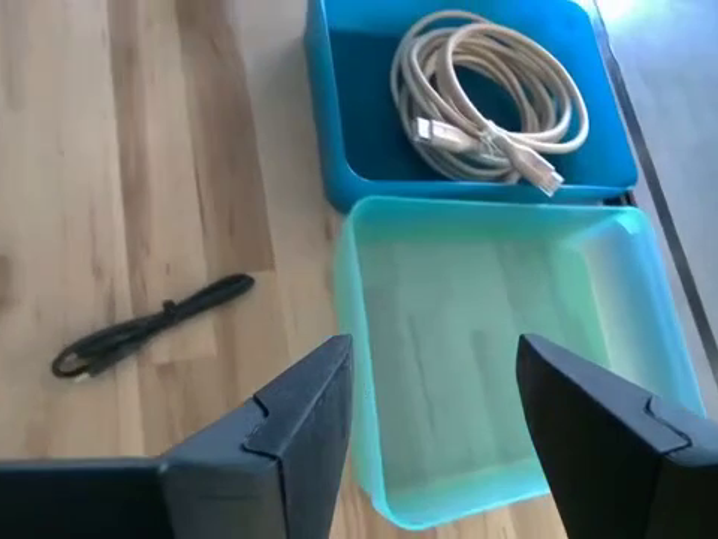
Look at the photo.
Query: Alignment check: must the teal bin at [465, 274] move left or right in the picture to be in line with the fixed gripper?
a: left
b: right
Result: a: left
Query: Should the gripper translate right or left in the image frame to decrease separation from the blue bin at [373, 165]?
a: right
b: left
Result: b: left
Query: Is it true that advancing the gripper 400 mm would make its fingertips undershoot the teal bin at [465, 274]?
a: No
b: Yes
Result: a: No
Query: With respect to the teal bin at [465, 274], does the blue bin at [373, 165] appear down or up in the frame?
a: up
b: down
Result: a: up
